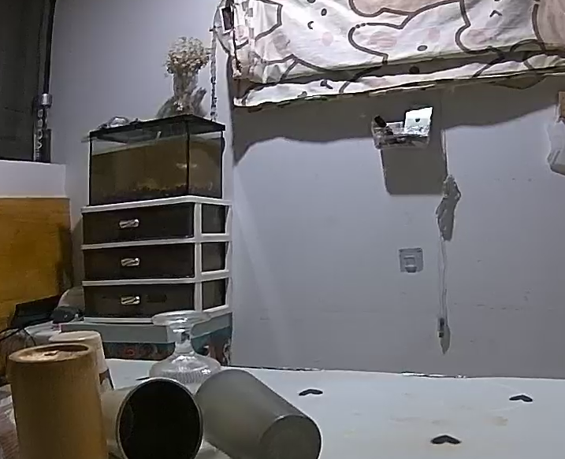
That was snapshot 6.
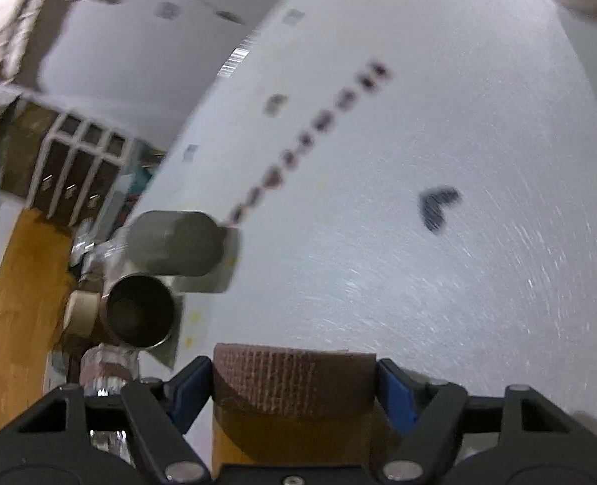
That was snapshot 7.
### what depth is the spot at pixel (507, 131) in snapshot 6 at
1.25 meters

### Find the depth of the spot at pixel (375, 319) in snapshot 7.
0.19 meters

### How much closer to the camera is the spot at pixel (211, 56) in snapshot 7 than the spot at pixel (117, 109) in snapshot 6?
0.57 meters

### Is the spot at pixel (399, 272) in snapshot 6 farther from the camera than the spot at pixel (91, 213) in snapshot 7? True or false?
true

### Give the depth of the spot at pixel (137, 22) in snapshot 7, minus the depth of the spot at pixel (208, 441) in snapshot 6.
0.43 meters

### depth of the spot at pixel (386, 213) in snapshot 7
0.20 meters

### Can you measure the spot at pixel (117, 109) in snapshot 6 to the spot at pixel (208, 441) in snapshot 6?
1.35 meters

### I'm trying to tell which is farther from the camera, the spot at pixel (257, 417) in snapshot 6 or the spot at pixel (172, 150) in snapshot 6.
the spot at pixel (172, 150) in snapshot 6

